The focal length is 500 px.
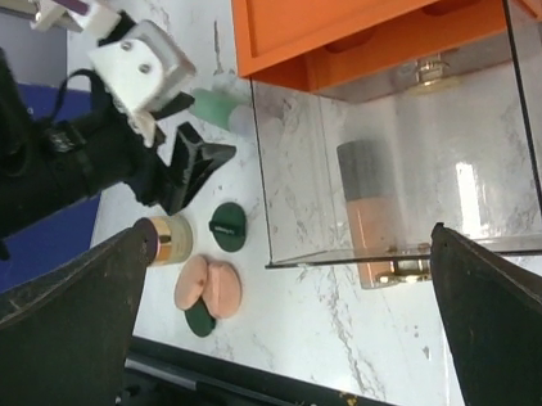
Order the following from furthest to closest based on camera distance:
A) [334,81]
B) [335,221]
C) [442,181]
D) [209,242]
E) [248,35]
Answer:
[209,242] > [335,221] > [442,181] > [334,81] > [248,35]

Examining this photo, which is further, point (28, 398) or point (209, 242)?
point (209, 242)

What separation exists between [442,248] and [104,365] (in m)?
0.09

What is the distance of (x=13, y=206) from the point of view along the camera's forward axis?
32.4 cm

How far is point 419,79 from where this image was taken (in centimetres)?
34.3

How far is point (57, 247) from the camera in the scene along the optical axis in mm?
682

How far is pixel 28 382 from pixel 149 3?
2.024ft

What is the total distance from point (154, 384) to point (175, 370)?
35 millimetres

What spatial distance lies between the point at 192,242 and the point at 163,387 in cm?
17.7

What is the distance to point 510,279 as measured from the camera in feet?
0.33

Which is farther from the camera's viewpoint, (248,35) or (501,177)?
(501,177)

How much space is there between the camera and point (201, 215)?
1.858 ft

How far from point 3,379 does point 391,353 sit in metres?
0.37

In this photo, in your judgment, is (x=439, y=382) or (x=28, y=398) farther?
(x=439, y=382)

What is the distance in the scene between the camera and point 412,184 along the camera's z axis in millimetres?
393

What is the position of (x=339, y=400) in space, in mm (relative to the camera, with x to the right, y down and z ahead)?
(61, 173, 451)

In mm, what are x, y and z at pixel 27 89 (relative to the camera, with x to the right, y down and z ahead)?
(-280, -131, 579)

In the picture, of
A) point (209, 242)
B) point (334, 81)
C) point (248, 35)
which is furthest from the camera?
point (209, 242)

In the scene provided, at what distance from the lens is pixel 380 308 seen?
0.42 metres

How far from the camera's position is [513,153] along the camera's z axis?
0.34 meters

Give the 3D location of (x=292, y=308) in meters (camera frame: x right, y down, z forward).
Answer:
(0.021, 0.099, 0.482)

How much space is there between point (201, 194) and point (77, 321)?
0.46m

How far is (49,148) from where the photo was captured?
1.099ft
